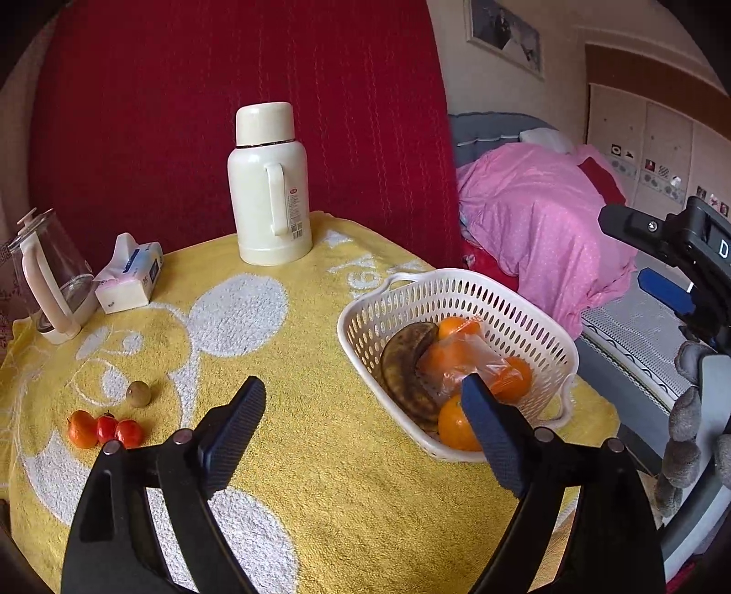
Relative to the camera, the brown kiwi @ (138, 394) sits at a depth of 7.5 inches.
In this image, the white slotted basket @ (530, 315) is behind pixel (523, 440) by roughly 6.0 inches.
Between the tissue pack @ (130, 279) and the dark banana @ (402, 366), the one closer to the camera is the dark banana.
Seen from the camera, the cream thermos @ (270, 188) lies at a depth of 12.5 inches.
The distance between the lens and pixel (325, 262) is 16.2 inches.
